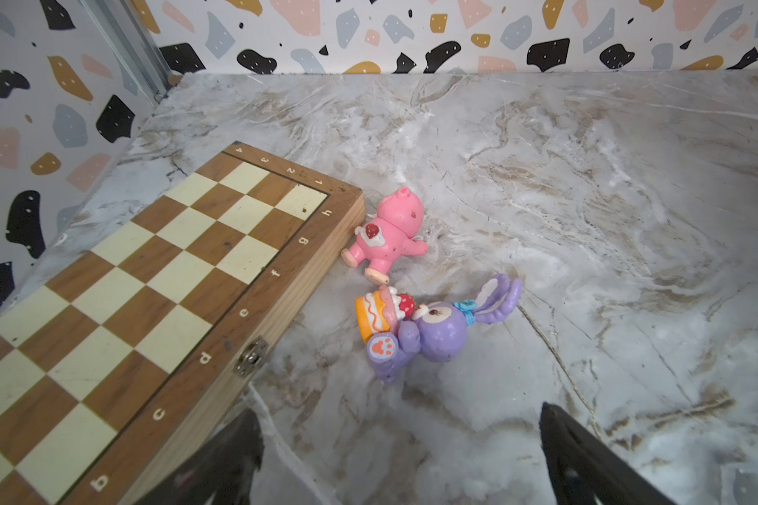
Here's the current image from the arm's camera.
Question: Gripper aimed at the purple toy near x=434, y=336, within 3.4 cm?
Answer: yes

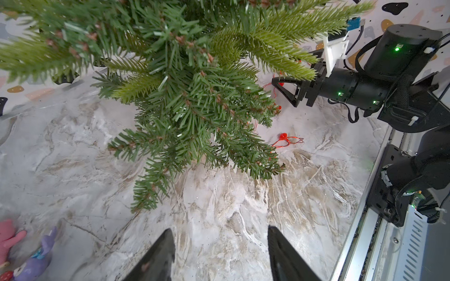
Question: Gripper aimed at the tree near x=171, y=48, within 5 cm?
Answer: no

